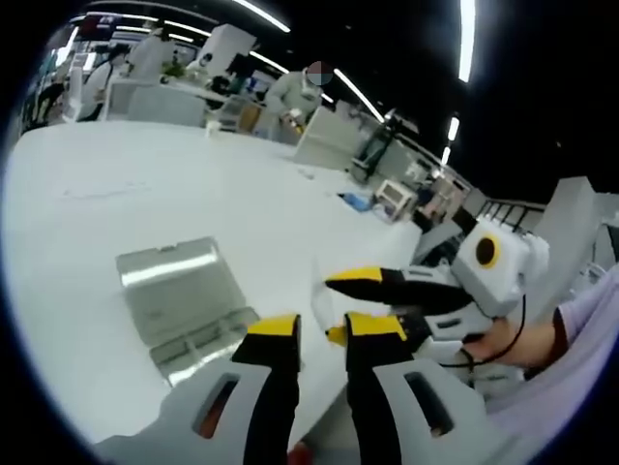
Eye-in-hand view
How far into the scene is the surface at (x=272, y=198), counting from the camera in centimetres? Format: JSON
Answer: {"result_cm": 67.3}
distance camera the fixture at (x=184, y=295)
(Unit: centimetres) Format: JSON
Answer: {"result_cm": 21.4}
What's the 3D distance the fixture at (x=184, y=295) to the surface at (x=272, y=198) in centimetres? Format: JSON
Answer: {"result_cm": 49.4}
am i right that the surface at (x=165, y=356) is further from camera than the surface at (x=434, y=339)
Format: JSON
Answer: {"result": true}
